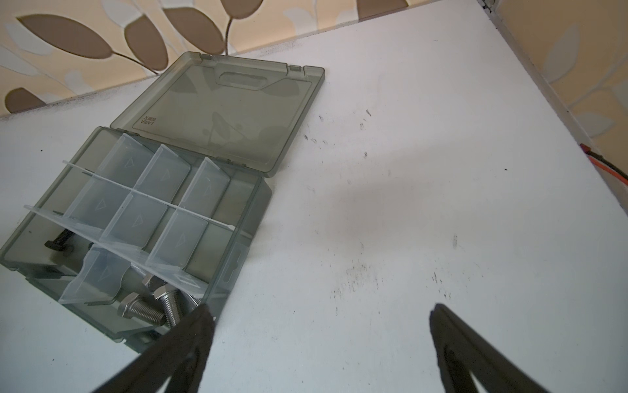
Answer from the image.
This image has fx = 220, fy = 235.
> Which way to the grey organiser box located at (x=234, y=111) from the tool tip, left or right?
left
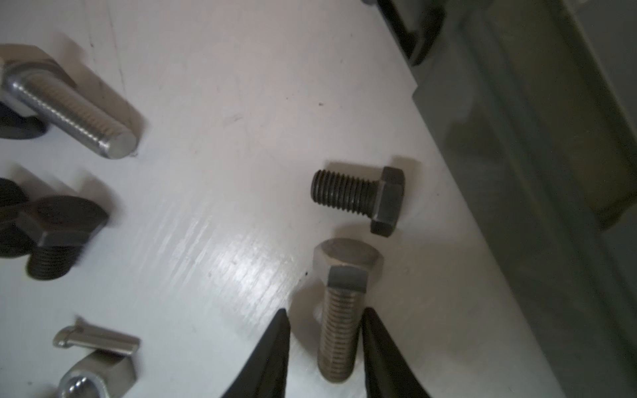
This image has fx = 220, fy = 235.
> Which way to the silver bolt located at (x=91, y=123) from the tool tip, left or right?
left
